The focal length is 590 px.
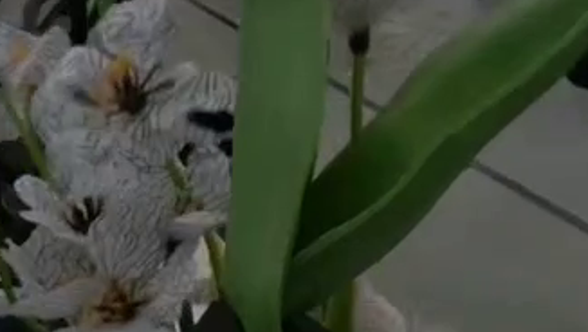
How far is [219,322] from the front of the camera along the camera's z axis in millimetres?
92

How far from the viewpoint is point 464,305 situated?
178.9 centimetres

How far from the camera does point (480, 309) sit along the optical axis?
1783mm

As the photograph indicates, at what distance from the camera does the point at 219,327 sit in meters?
0.09

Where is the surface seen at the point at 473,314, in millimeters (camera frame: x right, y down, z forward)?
(518, 439, 1757)

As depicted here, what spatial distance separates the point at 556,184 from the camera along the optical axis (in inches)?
96.23

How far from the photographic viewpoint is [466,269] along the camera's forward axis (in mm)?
1934

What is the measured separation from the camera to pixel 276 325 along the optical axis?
9.2 centimetres

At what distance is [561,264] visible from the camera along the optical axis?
6.623 ft

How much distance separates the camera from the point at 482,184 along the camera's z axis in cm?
239.2
